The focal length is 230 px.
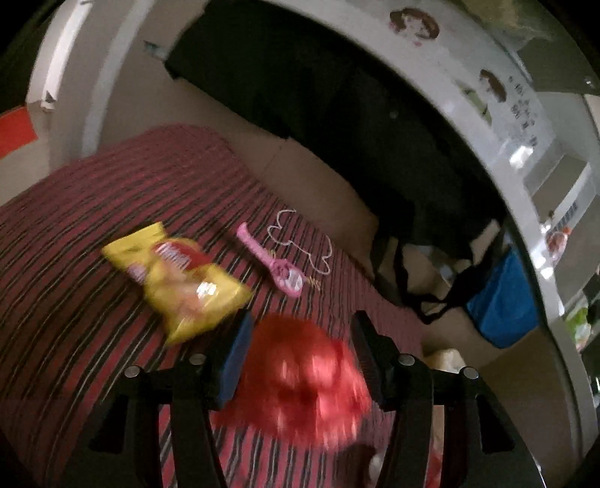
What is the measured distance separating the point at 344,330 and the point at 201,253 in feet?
0.62

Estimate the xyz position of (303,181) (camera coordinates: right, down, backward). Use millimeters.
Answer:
(4, -118, -368)

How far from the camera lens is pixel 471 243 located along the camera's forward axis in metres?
0.33

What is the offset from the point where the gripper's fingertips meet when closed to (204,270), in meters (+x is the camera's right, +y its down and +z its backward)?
(-0.075, -0.022, -0.040)

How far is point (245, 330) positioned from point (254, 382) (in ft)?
0.13

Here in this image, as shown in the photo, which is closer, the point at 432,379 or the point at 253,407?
the point at 432,379

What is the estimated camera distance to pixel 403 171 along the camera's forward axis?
285 mm

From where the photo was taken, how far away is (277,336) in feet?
0.46

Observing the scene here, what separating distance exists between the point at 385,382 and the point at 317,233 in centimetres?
32.4

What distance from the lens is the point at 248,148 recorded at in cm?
35.6

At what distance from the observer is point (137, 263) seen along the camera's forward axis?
0.15 metres

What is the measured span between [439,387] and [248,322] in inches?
3.63

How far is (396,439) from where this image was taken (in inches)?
1.69

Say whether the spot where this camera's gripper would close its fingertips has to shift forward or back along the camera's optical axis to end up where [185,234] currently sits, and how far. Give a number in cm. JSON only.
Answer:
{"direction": "forward", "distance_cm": 8.3}

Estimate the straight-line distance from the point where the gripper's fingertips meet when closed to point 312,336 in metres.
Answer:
0.02

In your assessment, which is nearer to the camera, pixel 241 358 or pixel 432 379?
pixel 432 379

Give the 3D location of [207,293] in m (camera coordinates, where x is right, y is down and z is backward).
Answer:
(-0.070, 0.030, -0.162)

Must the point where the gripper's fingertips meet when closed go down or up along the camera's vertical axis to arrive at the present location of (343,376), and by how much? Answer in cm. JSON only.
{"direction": "down", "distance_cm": 4.3}

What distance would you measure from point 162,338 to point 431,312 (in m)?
0.47

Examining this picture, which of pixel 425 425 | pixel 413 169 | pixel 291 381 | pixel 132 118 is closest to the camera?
pixel 425 425

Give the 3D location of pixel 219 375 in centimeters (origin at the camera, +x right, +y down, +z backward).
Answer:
(-2.9, 4.3, -7.0)

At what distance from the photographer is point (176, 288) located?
0.496 ft

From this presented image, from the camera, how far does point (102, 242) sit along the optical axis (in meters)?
0.14

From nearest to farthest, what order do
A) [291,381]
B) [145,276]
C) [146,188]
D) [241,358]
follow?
1. [241,358]
2. [291,381]
3. [145,276]
4. [146,188]

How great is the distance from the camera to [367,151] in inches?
11.29

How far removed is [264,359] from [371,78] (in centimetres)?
35.3

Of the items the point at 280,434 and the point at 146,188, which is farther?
the point at 146,188
